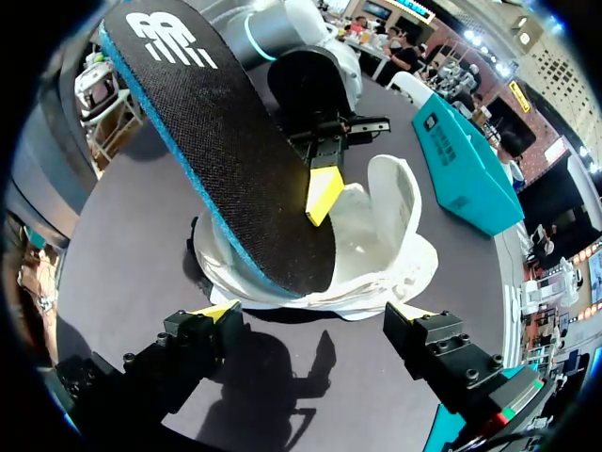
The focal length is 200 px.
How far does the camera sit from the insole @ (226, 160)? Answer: It's 2.7 inches away.
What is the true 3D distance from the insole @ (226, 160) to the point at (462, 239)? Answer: 18.8 inches or so.
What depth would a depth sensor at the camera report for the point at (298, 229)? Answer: That's 4.6 inches.
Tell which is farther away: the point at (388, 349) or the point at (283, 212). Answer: The more distant is the point at (388, 349).
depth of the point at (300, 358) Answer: It's about 7.3 inches away.
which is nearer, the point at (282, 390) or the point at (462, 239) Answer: The point at (282, 390), by the look of it.
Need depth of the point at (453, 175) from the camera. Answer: I'd say 13.4 inches.
